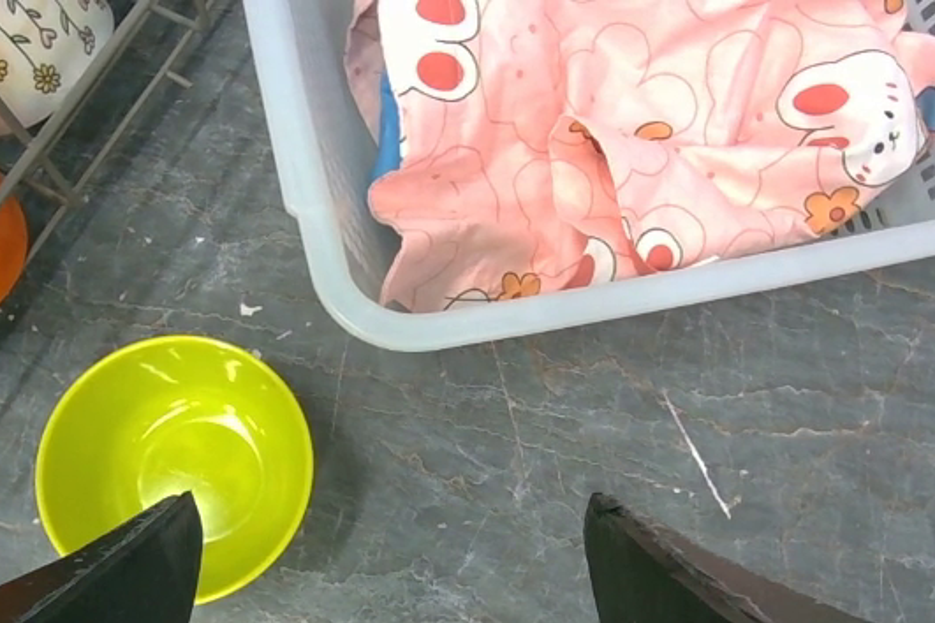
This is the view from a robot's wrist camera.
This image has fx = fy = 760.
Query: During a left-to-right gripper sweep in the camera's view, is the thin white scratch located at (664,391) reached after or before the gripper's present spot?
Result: after
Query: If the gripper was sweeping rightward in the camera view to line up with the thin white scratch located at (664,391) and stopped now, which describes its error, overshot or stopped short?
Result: stopped short
